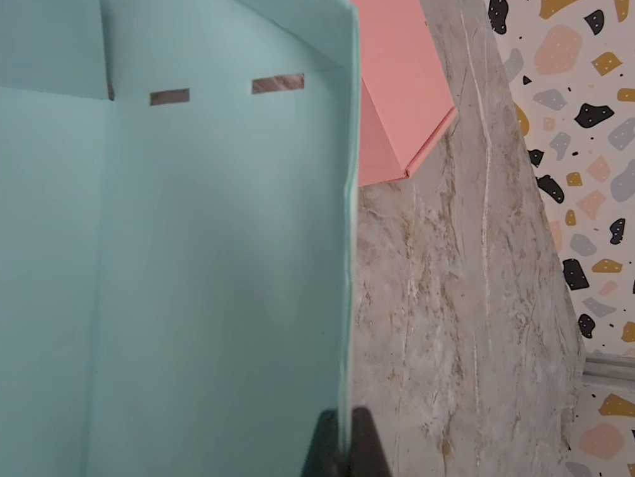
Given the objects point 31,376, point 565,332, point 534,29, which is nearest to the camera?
point 31,376

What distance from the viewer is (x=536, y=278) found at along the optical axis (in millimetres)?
548

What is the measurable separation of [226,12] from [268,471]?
0.428 feet

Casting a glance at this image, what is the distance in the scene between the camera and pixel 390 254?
0.325 metres

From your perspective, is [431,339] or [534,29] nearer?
[431,339]

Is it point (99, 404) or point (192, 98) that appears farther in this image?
point (99, 404)

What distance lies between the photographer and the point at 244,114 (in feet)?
0.440

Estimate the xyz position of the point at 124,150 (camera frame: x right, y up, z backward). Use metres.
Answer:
(-0.070, 0.031, -0.158)

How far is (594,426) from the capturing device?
66.7 centimetres

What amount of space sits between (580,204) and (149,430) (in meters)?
0.637

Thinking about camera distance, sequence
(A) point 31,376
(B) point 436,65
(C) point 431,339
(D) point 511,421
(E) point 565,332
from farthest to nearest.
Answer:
(E) point 565,332
(D) point 511,421
(C) point 431,339
(B) point 436,65
(A) point 31,376

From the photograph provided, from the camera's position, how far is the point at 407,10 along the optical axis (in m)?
0.282

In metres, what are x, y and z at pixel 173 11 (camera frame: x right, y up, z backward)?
(-0.050, 0.075, -0.144)

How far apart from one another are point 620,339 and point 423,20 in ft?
2.109

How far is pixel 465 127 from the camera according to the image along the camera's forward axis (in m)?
0.429

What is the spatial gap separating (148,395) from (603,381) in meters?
0.783

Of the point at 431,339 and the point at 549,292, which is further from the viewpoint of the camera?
the point at 549,292

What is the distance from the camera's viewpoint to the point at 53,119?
0.157m

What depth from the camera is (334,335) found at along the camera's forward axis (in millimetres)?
117

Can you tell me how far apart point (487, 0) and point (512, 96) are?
0.418ft

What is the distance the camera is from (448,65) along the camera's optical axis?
0.409 m

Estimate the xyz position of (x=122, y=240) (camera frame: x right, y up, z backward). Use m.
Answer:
(-0.069, 0.001, -0.159)
